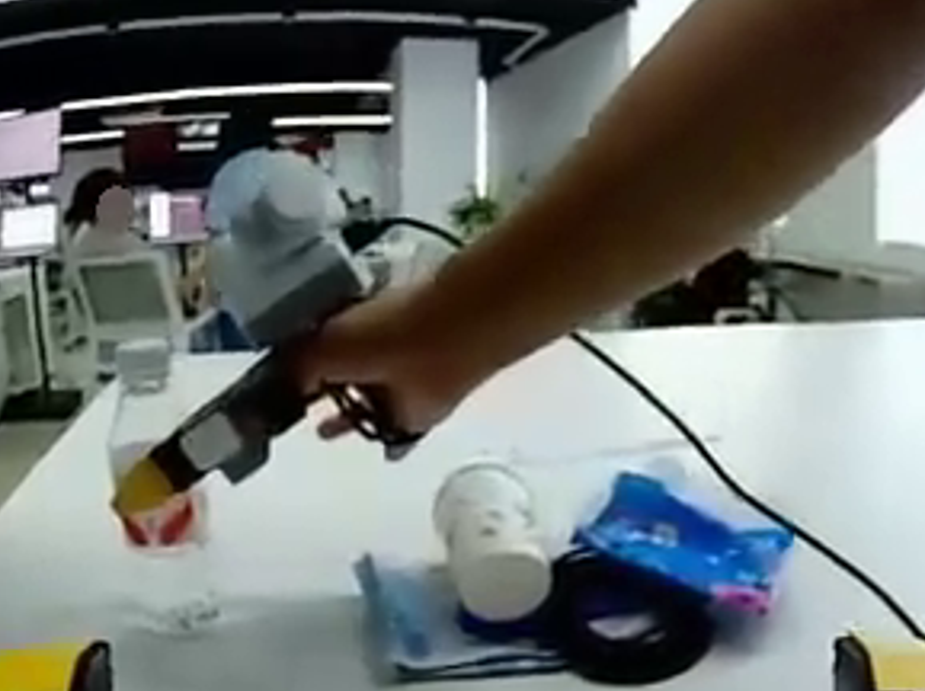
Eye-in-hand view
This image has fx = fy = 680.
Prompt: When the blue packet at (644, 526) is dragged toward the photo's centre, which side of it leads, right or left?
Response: left

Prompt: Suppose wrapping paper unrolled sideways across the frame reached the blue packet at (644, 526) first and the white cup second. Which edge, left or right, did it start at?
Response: right

